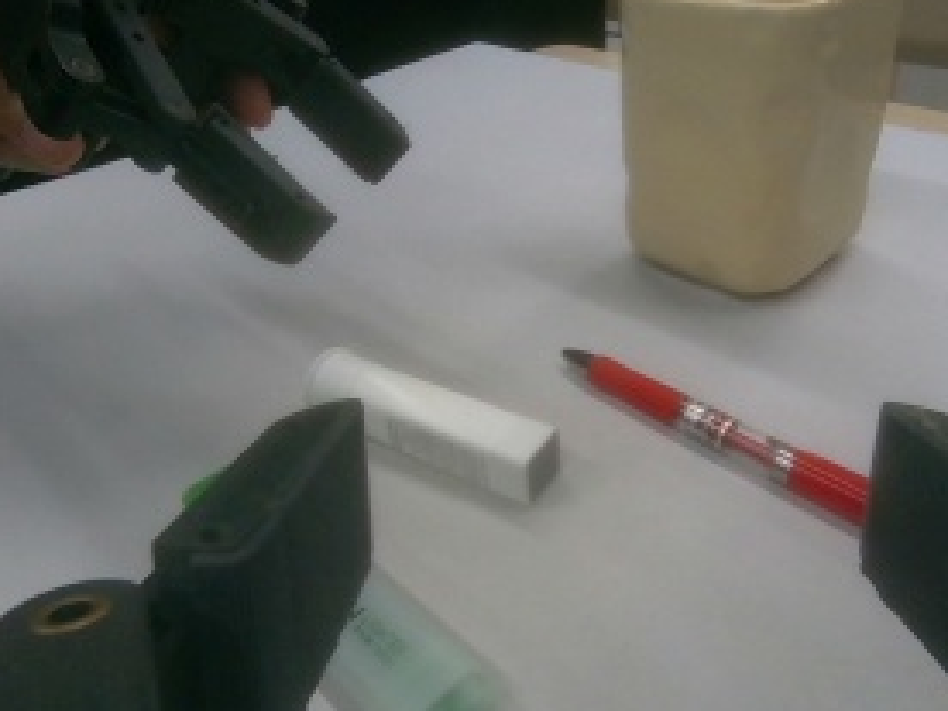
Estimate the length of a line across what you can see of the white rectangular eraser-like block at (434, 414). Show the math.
Actual size ≈ 2.5 cm
Opposite edges: (418, 459), (444, 389)
Size in pixels = √((444 - 418)² + (459 - 389)²) = 75 px
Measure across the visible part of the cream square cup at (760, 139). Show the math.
Actual size ≈ 9.7 cm
Opposite edges: (626, 139), (877, 139)
Size in pixels = 877 - 626 = 251 px
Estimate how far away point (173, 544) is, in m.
0.065
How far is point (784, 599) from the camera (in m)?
0.196
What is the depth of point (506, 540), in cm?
21.9
